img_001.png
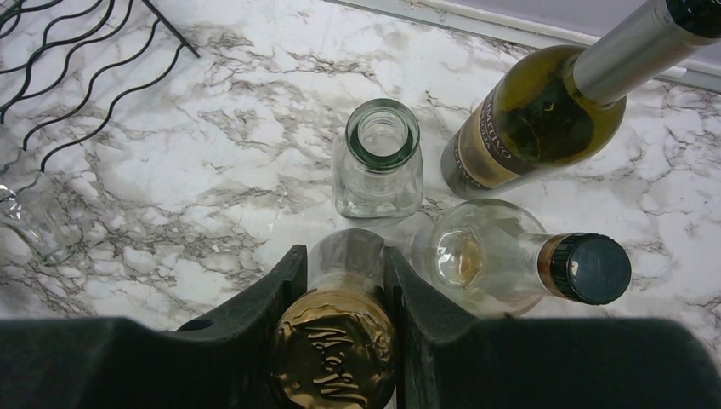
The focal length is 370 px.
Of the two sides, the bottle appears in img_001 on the right.
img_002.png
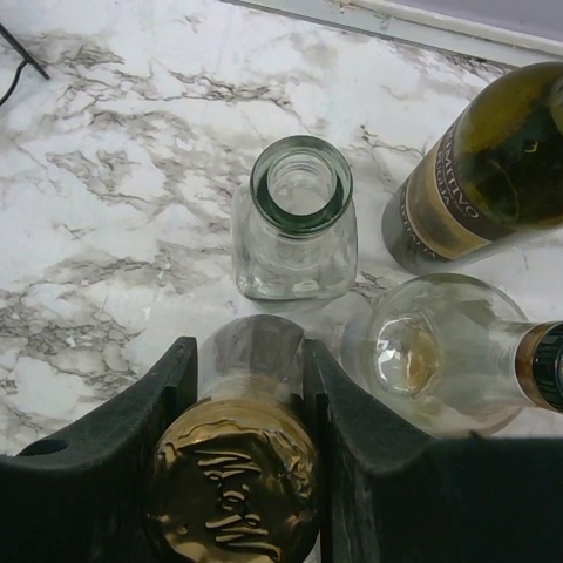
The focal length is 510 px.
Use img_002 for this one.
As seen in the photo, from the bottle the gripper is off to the left.
